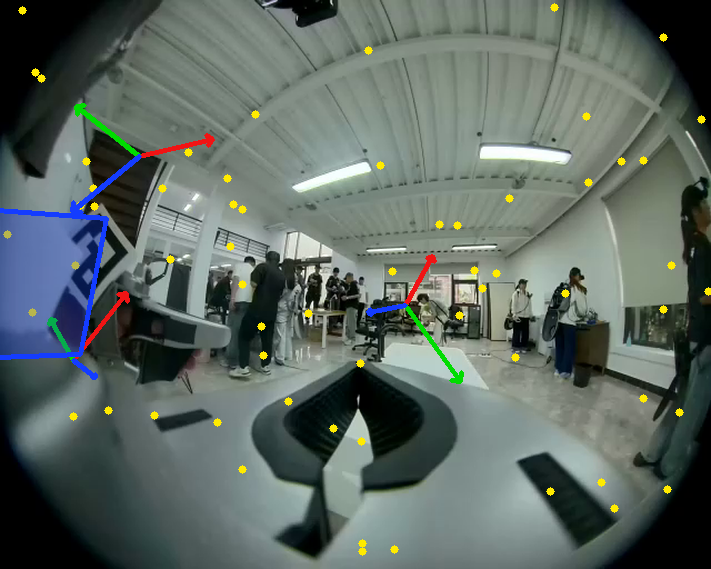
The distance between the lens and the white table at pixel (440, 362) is 3.9 feet.
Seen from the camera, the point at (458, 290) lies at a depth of 15.7 feet.
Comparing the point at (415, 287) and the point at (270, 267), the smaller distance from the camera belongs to the point at (270, 267).
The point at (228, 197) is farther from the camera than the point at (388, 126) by 2.5 feet.
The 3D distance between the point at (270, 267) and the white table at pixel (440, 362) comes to 6.8 feet.
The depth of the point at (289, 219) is 11.6 feet.
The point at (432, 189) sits 7.5 feet from the camera.
